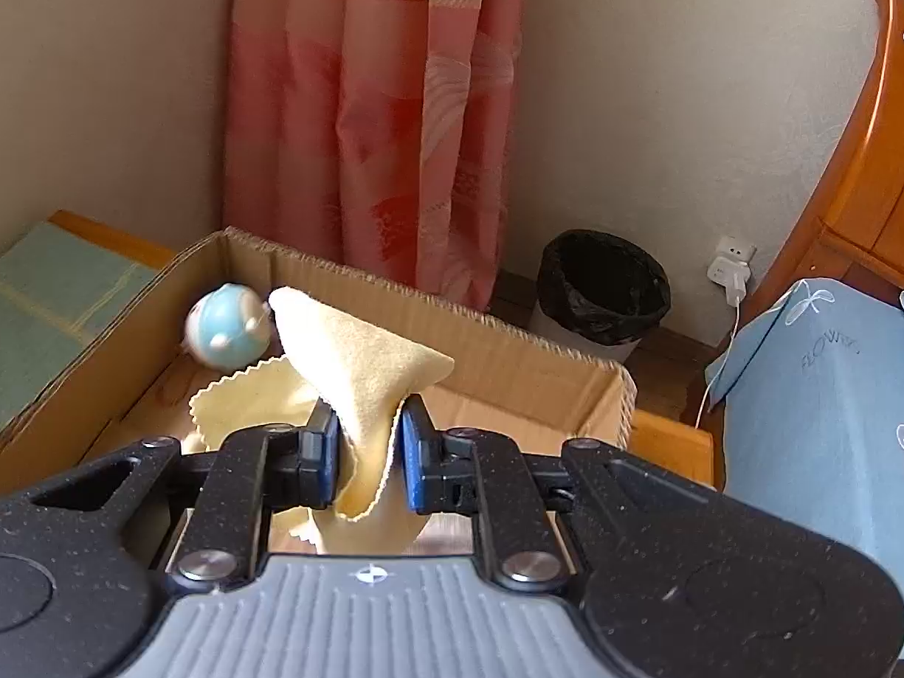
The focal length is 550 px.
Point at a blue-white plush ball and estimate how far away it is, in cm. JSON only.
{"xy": [227, 327], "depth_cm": 28.9}
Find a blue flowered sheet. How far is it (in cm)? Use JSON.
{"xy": [834, 434], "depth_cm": 50.4}
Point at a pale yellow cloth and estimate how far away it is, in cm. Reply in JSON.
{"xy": [359, 367], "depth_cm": 13.0}
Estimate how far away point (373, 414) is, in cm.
12.1
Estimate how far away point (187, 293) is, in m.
0.311
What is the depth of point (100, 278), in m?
0.377
